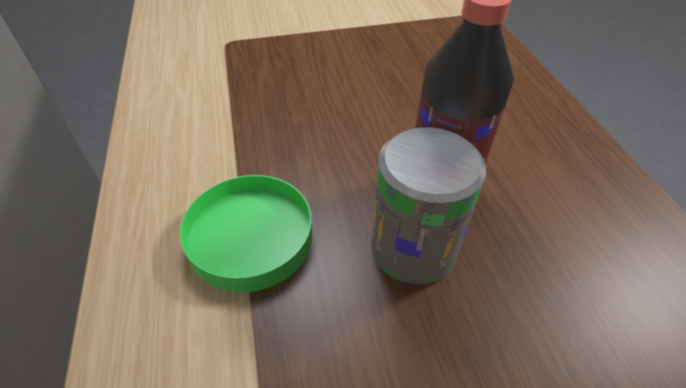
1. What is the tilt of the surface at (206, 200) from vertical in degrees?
1 deg
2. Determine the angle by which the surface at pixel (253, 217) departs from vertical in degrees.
90 deg
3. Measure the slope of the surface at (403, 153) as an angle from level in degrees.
0 deg
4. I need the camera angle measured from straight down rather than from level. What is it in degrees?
42 deg
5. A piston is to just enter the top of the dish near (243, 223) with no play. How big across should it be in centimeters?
11 centimetres
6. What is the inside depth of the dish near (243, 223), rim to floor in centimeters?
2 centimetres
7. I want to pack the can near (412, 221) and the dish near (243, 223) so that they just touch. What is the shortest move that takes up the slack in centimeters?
5 centimetres
